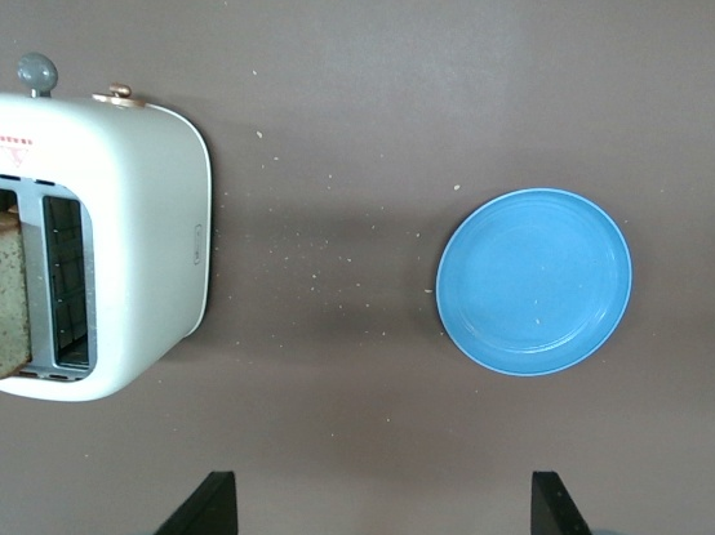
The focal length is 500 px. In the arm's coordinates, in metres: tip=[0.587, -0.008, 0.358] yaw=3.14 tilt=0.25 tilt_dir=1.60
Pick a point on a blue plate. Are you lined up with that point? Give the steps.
Blue plate: pixel (534, 268)
Spot straight below the gripper: (403, 234)
Error right in the image: about 0.135 m
Error up in the image: about -0.038 m
Image right, in the arm's axes = (cos(yaw), sin(yaw)) = (cos(3.14), sin(3.14)) = (-1.000, 0.002)
Image up, in the arm's axes = (-sin(yaw), cos(yaw)) = (-0.002, -1.000)
Move = error right * image right + error up * image up = 0.135 * (-1.000, 0.002) + (-0.038) * (-0.002, -1.000) = (-0.135, 0.038) m
New position = tip + move = (0.587, -0.008) + (-0.135, 0.038) = (0.452, 0.030) m
Length of the move = sqrt((-0.135)^2 + 0.038^2) = 0.140 m
Lined up (within 0.02 m)? 0.140 >= 0.02, so no
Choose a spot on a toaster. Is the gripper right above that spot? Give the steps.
Toaster: pixel (107, 178)
Spot straight below the gripper: (403, 234)
Error right in the image: about -0.194 m
Error up in the image: about 0.080 m
Image right, in the arm's axes = (cos(yaw), sin(yaw)) = (cos(3.14), sin(3.14)) = (-1.000, 0.002)
Image up, in the arm's axes = (-sin(yaw), cos(yaw)) = (-0.002, -1.000)
Move = error right * image right + error up * image up = -0.194 * (-1.000, 0.002) + 0.080 * (-0.002, -1.000) = (0.194, -0.080) m
New position = tip + move = (0.587, -0.008) + (0.194, -0.080) = (0.781, -0.088) m
Length of the move = sqrt(0.194^2 + (-0.080)^2) = 0.210 m
Lined up (within 0.02 m)? 0.210 >= 0.02, so no
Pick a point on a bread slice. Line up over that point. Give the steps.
Bread slice: pixel (16, 346)
Spot straight below the gripper: (403, 234)
Error right in the image: about -0.278 m
Error up in the image: about -0.036 m
Image right, in the arm's axes = (cos(yaw), sin(yaw)) = (cos(3.14), sin(3.14)) = (-1.000, 0.002)
Image up, in the arm's axes = (-sin(yaw), cos(yaw)) = (-0.002, -1.000)
Move = error right * image right + error up * image up = -0.278 * (-1.000, 0.002) + (-0.036) * (-0.002, -1.000) = (0.278, 0.035) m
New position = tip + move = (0.587, -0.008) + (0.278, 0.035) = (0.865, 0.027) m
Length of the move = sqrt(0.278^2 + 0.035^2) = 0.280 m
Lined up already (within 0.02 m)? 0.280 >= 0.02, so no
